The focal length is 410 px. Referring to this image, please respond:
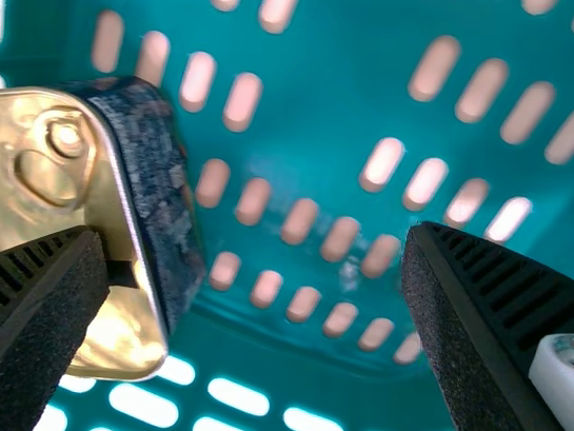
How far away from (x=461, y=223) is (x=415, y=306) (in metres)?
0.061

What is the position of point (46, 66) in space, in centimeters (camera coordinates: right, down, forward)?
(-8.5, -5.2, 14.1)

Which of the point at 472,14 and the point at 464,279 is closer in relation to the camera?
the point at 464,279

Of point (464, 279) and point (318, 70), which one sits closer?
point (464, 279)

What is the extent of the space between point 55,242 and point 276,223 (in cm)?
8.3

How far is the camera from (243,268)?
0.178 m

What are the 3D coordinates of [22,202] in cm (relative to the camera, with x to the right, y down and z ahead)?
(-7.9, -0.4, 12.0)

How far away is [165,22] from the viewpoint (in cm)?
13.9

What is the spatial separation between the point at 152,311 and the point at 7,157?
62 millimetres

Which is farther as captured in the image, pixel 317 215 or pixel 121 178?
pixel 317 215

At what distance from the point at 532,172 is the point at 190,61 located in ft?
0.425

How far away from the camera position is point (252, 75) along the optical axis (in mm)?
143

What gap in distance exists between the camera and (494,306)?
0.084 m

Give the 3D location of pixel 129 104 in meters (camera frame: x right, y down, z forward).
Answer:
(-0.048, -0.033, 0.122)

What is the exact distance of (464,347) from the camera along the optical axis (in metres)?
0.079

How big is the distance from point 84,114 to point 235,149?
61 mm

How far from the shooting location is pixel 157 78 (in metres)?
0.147

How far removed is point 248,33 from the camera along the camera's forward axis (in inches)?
5.42

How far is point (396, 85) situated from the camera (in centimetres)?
14.0

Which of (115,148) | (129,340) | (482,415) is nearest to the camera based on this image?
(482,415)

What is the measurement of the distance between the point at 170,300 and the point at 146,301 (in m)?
0.012

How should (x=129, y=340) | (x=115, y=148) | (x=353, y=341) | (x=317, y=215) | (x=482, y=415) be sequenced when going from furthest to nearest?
(x=353, y=341) > (x=317, y=215) > (x=129, y=340) > (x=115, y=148) > (x=482, y=415)

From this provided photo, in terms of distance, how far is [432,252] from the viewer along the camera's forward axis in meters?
0.105
